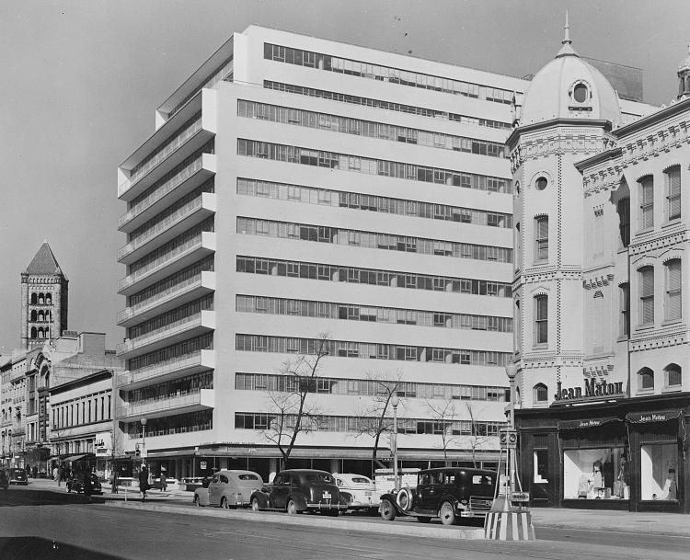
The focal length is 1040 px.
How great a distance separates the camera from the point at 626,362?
43.3 m

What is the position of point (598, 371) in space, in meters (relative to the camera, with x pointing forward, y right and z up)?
(45.00, 10.99, -3.95)

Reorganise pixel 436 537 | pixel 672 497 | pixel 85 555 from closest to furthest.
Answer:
1. pixel 85 555
2. pixel 436 537
3. pixel 672 497

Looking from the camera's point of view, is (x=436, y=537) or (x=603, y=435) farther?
(x=603, y=435)

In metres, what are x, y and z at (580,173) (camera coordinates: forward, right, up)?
(47.09, 10.71, 4.84)

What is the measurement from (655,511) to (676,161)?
13733mm

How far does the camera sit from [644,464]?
135 ft

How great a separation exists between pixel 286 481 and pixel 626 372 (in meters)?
15.2

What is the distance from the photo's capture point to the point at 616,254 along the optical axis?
4491 centimetres

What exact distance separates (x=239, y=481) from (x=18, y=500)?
1443cm

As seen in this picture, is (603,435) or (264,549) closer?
(264,549)

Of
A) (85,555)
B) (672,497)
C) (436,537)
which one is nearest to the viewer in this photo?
(85,555)

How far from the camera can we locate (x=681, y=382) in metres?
39.8

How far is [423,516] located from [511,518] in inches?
317

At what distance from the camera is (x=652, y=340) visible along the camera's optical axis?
41.6m

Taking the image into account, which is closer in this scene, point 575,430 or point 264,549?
point 264,549

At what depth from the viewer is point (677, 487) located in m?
39.2

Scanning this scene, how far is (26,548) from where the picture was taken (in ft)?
70.8

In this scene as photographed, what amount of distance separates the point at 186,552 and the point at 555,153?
3180cm

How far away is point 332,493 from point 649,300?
50.5 ft

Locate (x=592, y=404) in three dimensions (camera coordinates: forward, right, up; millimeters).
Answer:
(43688, 10403, -5230)

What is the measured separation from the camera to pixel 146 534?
25.7 meters

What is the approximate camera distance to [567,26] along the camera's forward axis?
165 feet
